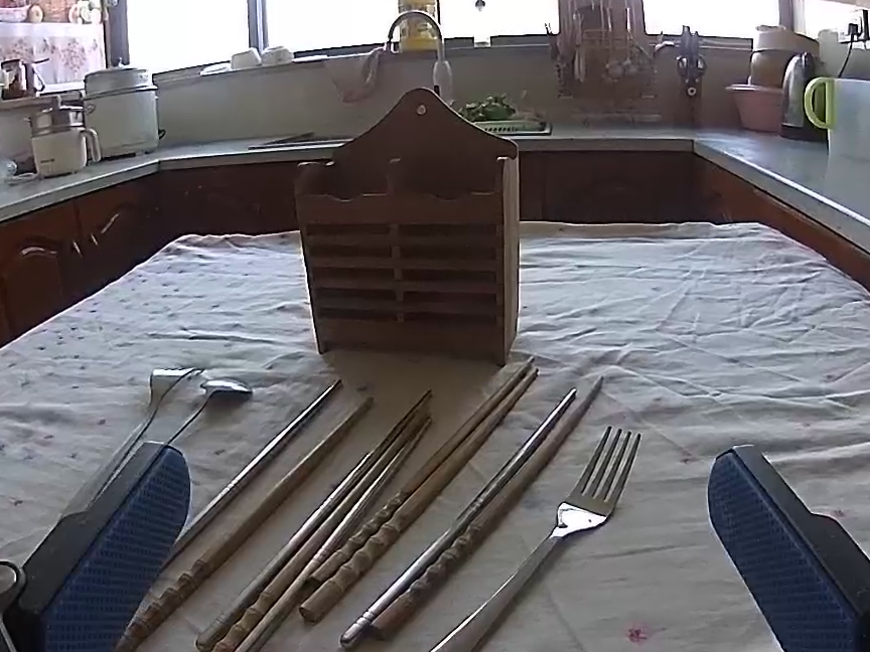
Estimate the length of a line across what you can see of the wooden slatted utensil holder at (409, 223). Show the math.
True span ≈ 19.0 cm
Edge pixels: (407, 93), (407, 350)
Span in the image = 350 − 93 = 257 px
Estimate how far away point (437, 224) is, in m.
0.404
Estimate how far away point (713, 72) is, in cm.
168.2
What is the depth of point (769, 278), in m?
0.541
